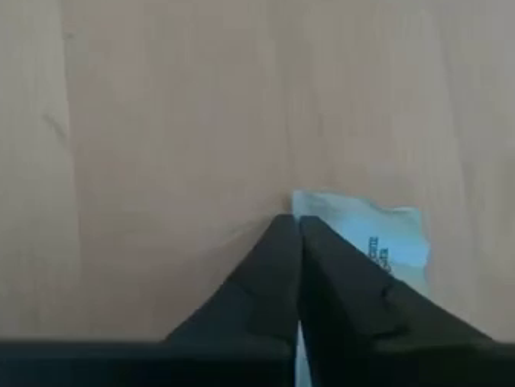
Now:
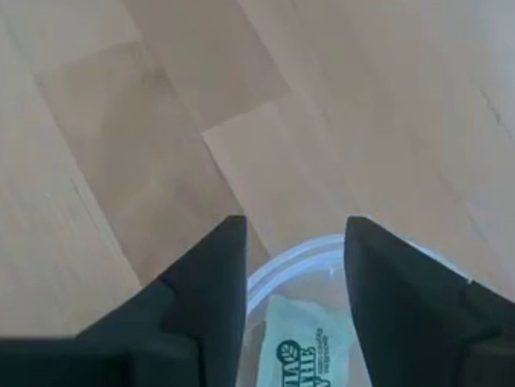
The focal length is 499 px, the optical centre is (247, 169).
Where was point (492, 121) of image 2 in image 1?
out of view
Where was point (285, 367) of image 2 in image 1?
out of view
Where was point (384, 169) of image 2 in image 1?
out of view
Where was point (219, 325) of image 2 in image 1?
on the gripper
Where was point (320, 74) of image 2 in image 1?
out of view
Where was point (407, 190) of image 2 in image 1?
out of view
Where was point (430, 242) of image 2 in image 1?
out of view
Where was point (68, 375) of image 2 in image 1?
on the gripper
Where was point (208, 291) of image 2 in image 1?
on the gripper
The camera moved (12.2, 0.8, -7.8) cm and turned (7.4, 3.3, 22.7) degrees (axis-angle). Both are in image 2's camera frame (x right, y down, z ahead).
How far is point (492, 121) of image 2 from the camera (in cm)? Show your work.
Match in image 1: out of view, so can't triangulate
Depth ≈ 24.0 cm
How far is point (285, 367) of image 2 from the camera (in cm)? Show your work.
Match in image 1: out of view, so can't triangulate
Depth ≈ 17.8 cm
